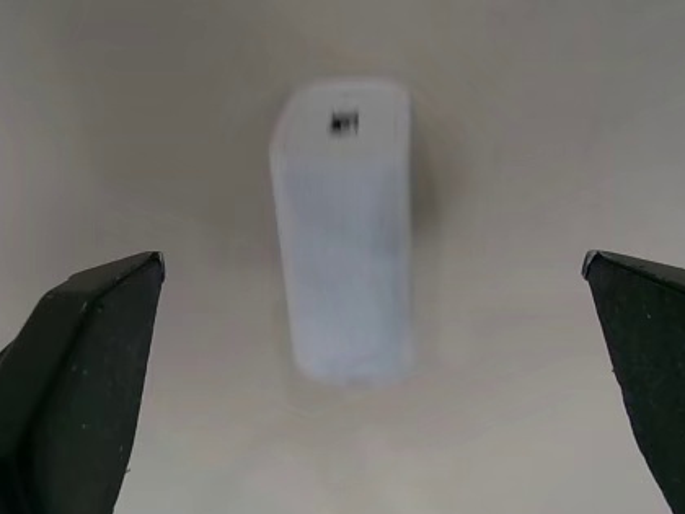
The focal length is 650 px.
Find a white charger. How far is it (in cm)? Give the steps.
Location: (346, 230)
Opposite edges: (278, 232), (410, 231)
Apparent size = √((410 − 278)² + (232 − 231)²) = 132 px
Real size ≈ 2.5 cm
Depth = focal length × real size ÷ apparent size = 650 × 2.5 ÷ 132 = 12.3 cm
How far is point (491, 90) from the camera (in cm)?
12.2
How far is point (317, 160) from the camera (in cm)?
11.5
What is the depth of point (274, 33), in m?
0.12
